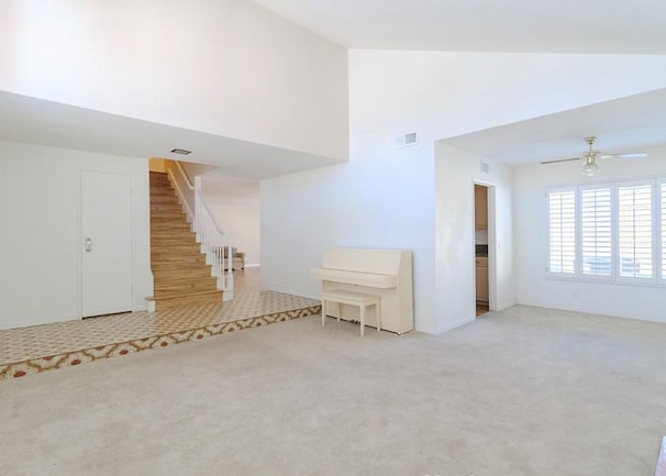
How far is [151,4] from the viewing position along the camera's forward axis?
337 cm

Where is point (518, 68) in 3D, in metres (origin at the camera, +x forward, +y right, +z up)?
(3.58, 1.90, 1.74)

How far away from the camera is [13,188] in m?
4.26

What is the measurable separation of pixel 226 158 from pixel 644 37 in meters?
4.65

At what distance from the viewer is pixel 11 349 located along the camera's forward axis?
3.50m

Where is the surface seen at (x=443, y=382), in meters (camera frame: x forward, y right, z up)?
(3.03, 0.97, -1.26)

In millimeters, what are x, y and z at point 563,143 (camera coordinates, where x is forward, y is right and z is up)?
(4590, 3035, 1243)

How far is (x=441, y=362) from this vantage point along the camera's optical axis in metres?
3.49

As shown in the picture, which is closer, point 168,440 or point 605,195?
point 168,440

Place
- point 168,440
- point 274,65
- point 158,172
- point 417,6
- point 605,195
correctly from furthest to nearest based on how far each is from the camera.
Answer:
point 158,172
point 605,195
point 274,65
point 417,6
point 168,440

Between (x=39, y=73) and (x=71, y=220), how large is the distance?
2.40 meters

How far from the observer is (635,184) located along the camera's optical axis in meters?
5.06

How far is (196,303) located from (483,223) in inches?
212

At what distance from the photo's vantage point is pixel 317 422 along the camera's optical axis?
2.38 meters

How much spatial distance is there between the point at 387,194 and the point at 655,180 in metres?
3.80

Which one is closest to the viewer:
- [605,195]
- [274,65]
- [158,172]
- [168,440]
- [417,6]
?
[168,440]

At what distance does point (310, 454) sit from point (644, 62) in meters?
3.91

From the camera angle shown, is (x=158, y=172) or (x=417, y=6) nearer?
(x=417, y=6)

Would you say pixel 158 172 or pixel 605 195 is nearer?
pixel 605 195

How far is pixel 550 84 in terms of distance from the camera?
336 cm

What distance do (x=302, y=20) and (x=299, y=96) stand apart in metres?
0.87

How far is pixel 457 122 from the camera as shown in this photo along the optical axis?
412cm

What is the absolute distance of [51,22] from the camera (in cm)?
288
